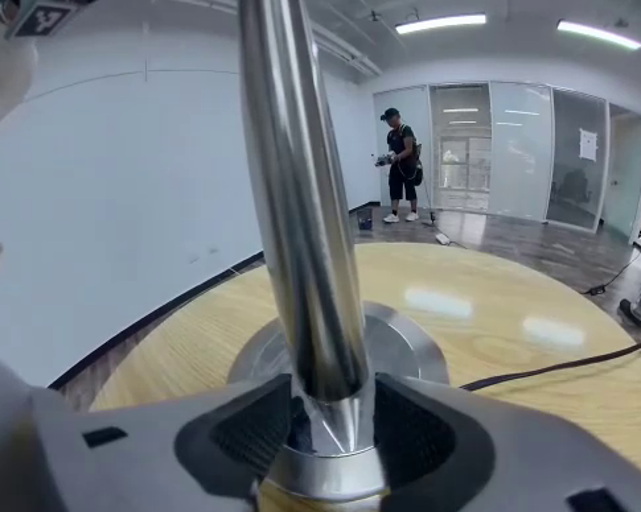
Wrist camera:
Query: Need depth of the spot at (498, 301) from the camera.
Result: The camera depth at the spot at (498, 301) is 0.200 m.
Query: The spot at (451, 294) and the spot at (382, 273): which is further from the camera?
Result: From the camera's viewpoint, the farther of the spot at (451, 294) and the spot at (382, 273) is the spot at (382, 273).
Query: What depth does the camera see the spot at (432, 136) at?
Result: The spot at (432, 136) appears at a camera distance of 3.419 m.
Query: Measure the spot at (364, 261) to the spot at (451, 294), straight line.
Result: As the crow flies, the spot at (364, 261) to the spot at (451, 294) is 0.161 m.
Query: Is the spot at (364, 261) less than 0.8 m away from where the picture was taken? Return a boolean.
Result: True
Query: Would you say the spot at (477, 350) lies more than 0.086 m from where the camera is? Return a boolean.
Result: True
